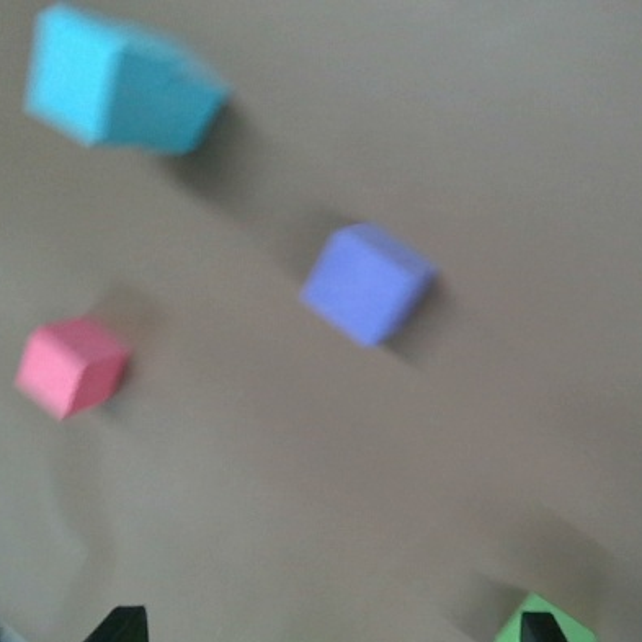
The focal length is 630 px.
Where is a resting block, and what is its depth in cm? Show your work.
Position in the image: (368, 278)
Edge pixels: (335, 325), (394, 239)
Size in the image = √((394 − 335)² + (325 − 239)²) = 104 px
Actual size ≈ 7.8 cm
Distance from the camera = focal length × actual size / size in the image = 630 × 7.8 / 104 = 47.2 cm
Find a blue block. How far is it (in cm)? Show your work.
Position in the image: (110, 82)
Edge pixels: (31, 61), (212, 116)
Size in the image = √((212 − 31)² + (116 − 61)²) = 189 px
Actual size ≈ 12.9 cm
Distance from the camera = focal length × actual size / size in the image = 630 × 12.9 / 189 = 43.0 cm
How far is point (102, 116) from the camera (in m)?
0.410
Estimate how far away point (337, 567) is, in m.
0.591
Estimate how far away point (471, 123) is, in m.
0.438
